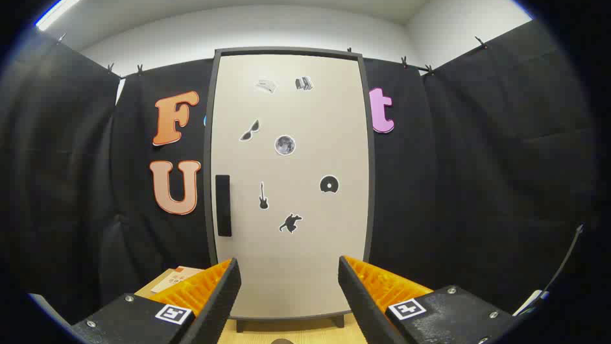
- Tell me the distance from the camera to the tall pale shoe cabinet at pixel (289, 184). A rough figure will do. Spell it out.
- Forty-two centimetres.
- What's farther from the viewpoint: the cardboard box at pixel (174, 278) or pixel (253, 40)?
- Pixel (253, 40).
- Please give distance of pixel (229, 180) from the cardboard box at pixel (174, 278). A rough figure will do. Spell it out.
- Fifty-eight centimetres.
- Tell which is farther away: pixel (381, 104) or the dark vertical handle at pixel (223, 205).
- Pixel (381, 104).
- What's the depth to pixel (397, 28)? A rough figure will do. Spell it out.
- One hundred twenty-two centimetres.
- What is the distance between the camera and pixel (404, 222)? A rough figure will do. Spell it out.
- Ninety-seven centimetres.
